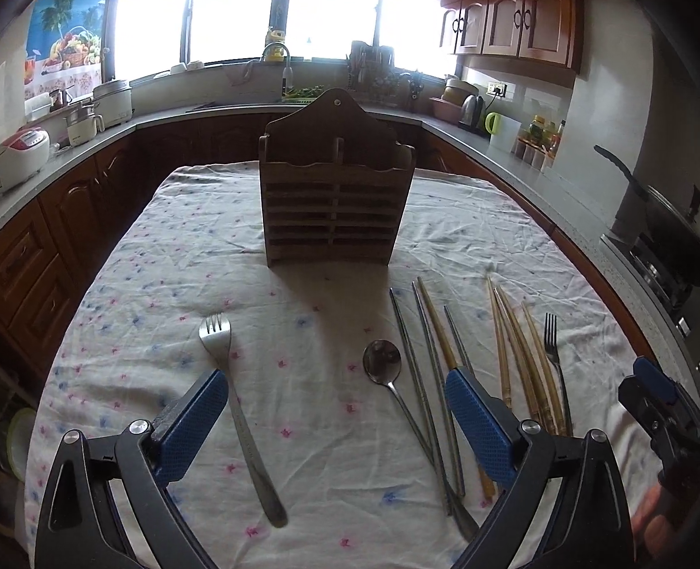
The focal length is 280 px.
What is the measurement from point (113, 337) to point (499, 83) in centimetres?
195.9

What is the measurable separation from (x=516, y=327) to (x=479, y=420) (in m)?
0.241

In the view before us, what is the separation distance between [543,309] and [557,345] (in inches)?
2.31

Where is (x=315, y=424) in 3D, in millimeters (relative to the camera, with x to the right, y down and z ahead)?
(-23, 98, 176)

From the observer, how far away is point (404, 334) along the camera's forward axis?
9.78 inches

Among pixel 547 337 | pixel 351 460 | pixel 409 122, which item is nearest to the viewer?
pixel 351 460

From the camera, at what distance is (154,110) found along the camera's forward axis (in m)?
1.239

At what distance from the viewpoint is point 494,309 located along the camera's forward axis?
0.289 m

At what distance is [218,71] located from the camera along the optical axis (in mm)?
1200

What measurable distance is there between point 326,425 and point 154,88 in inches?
83.77

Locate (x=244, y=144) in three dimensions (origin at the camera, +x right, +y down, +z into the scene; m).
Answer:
(-0.485, -0.659, 1.119)

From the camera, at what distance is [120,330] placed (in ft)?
0.643

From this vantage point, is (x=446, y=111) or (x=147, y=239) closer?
(x=147, y=239)

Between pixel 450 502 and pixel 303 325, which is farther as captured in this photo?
pixel 303 325

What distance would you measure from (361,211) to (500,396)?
0.724ft

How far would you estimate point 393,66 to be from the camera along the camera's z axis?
1.243 metres

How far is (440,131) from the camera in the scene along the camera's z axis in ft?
3.254

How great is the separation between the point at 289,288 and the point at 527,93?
161.4cm

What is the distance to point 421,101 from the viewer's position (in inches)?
55.82

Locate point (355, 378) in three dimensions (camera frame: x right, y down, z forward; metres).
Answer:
(0.005, 0.073, 0.209)

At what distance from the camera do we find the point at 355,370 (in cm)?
21.5

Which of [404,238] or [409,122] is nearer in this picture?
[404,238]

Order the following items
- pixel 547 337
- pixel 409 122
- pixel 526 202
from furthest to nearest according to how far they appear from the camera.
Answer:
1. pixel 409 122
2. pixel 526 202
3. pixel 547 337
